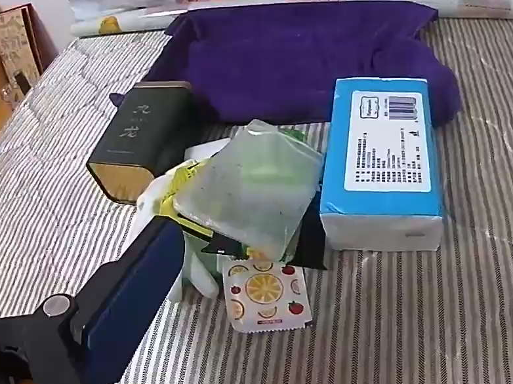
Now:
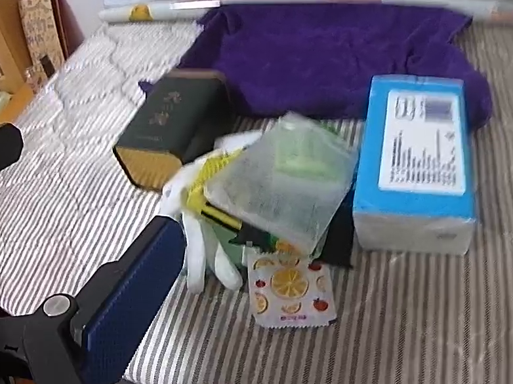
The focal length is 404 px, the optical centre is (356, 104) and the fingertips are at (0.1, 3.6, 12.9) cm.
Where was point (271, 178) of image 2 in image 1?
[239, 186]
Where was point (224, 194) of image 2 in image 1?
[193, 204]
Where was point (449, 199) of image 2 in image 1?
[416, 197]
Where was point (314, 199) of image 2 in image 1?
[282, 204]
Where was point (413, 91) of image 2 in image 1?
[377, 90]
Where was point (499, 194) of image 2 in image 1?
[469, 189]
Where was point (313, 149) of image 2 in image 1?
[279, 155]
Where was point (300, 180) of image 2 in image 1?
[267, 186]
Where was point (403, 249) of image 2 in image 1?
[374, 248]
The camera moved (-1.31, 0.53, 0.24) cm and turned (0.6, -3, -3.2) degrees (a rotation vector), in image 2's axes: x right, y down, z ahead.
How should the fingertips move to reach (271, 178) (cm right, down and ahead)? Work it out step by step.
Same point in image 1: (239, 186)
Lens distortion: too large to triangulate
Depth ≈ 28.2 cm
Right of the camera ≈ -6.1 cm
Down from the camera ≈ 5.3 cm
Offset = (right, down, depth) - fingertips = (-6.1, 5.3, 28.2) - (0.1, 3.6, 12.9) = (-6.2, 1.7, 15.3) cm
Is that point where the fingertips would close? no
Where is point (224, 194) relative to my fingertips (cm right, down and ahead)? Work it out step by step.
Same point in image 1: (193, 204)
Lens distortion: too large to triangulate
Depth ≈ 26.2 cm
Right of the camera ≈ -9.1 cm
Down from the camera ≈ 6.1 cm
Offset = (right, down, depth) - fingertips = (-9.1, 6.1, 26.2) - (0.1, 3.6, 12.9) = (-9.2, 2.5, 13.3) cm
Is that point where the fingertips would close? no
